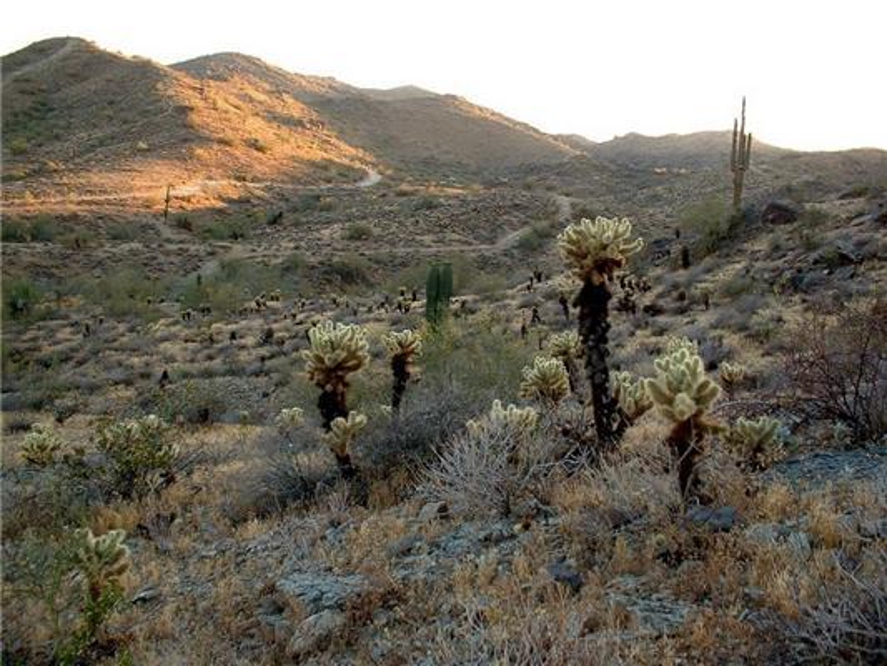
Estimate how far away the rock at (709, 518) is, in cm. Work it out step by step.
Opposite edges: (686, 516), (737, 518)
True span ≈ 35.0 cm
Apparent span = √((737 - 686)² + (518 - 516)²) = 51 px
Focal length ≈ 760 px
Distance = focal length · true span / apparent span = 760 · 35.0 / 51 = 521.6 cm
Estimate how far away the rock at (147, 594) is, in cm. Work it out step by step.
Opposite edges: (131, 601), (159, 590)
True span ≈ 24.9 cm
Apparent span = √((159 - 131)² + (601 - 590)²) = 30 px
Distance = focal length · true span / apparent span = 760 · 24.9 / 30 = 630.8 cm
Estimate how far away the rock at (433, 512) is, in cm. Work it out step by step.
Opposite edges: (417, 516), (449, 510)
True span ≈ 29.4 cm
Apparent span = √((449 - 417)² + (516 - 510)²) = 33 px
Distance = focal length · true span / apparent span = 760 · 29.4 / 33 = 677.1 cm
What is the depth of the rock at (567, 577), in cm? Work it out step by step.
Opposite edges: (548, 565), (582, 586)
True span ≈ 25.7 cm
Apparent span = √((582 - 548)² + (586 - 565)²) = 40 px
Distance = focal length · true span / apparent span = 760 · 25.7 / 40 = 488.3 cm
